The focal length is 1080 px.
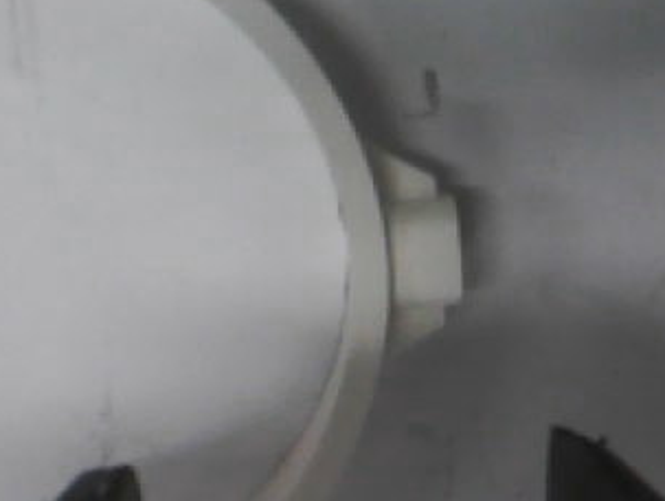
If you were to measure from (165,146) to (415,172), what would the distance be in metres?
0.04

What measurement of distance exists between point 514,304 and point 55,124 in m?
0.08

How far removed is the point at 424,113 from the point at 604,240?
3.8cm

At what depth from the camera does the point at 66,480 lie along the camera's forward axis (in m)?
0.19

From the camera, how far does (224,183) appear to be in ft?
0.60

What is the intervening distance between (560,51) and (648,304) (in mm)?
46

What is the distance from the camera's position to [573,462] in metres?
0.11

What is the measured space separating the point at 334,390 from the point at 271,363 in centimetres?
1.8

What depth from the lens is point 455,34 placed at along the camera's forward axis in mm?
181

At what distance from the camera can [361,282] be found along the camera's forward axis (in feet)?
0.56

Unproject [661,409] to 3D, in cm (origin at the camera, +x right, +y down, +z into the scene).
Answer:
(5.8, 2.8, 19.0)

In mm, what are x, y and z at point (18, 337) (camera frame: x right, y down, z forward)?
(-53, 15, 184)

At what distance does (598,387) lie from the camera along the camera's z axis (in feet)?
0.62

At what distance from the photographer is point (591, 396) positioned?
0.19 m

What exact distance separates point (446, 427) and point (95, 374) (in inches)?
2.42

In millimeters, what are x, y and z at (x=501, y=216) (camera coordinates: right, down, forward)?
(29, -6, 185)

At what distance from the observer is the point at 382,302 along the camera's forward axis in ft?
0.56

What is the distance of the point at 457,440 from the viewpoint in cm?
18.9
